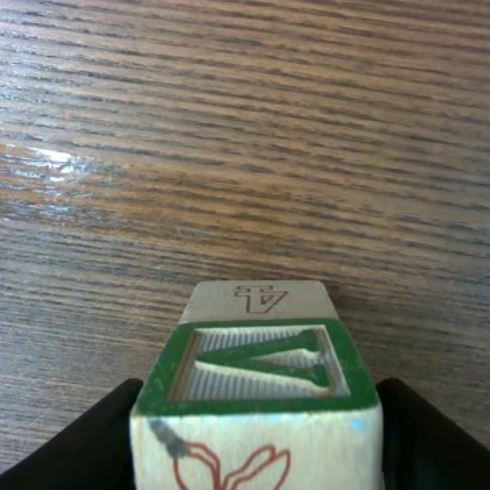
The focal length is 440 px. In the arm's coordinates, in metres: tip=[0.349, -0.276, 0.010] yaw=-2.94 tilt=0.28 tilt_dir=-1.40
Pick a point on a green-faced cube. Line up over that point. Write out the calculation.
Green-faced cube: at (257, 417)
Going straight down, the gripper lands at: (262, 362)
Gap right in the picture: about -0.001 m
Gap up in the picture: about 0.015 m (as if seen from straight overhead; perspective puts the point's pixel below the landing spot)
Picture right, in the arm's axes = (cos(yaw), sin(yaw)) = (cos(-2.94), sin(-2.94)) = (-0.980, -0.200)
Picture up, in the arm's axes = (-sin(yaw), cos(yaw)) = (0.200, -0.980)
Move = gap right * picture right + gap up * picture up = -0.001 * (-0.980, -0.200) + 0.015 * (0.200, -0.980) = (0.004, -0.014) m
Target = tip + move = (0.349, -0.276) + (0.004, -0.014) = (0.353, -0.290) m
Length of the move = sqrt(0.004^2 + (-0.014)^2) = 0.015 m
Lined up already (within 0.02 m)? 0.015 < 0.02, so yes
